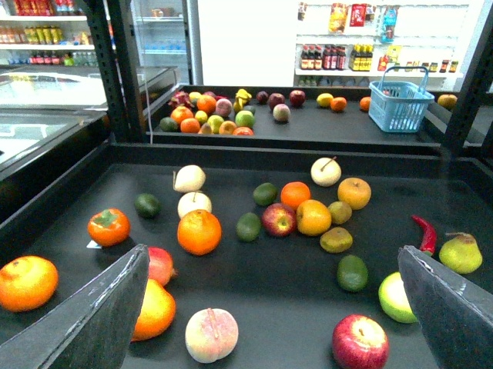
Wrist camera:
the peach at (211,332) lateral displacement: left by 6.5 cm
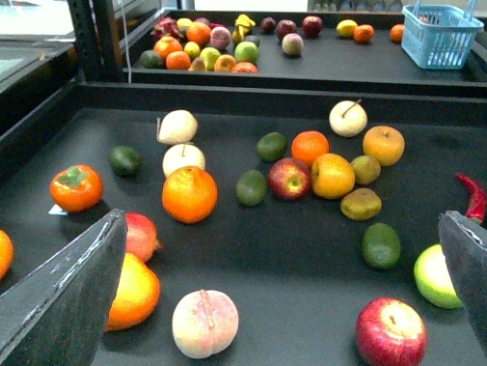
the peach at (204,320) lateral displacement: left by 6.5 cm
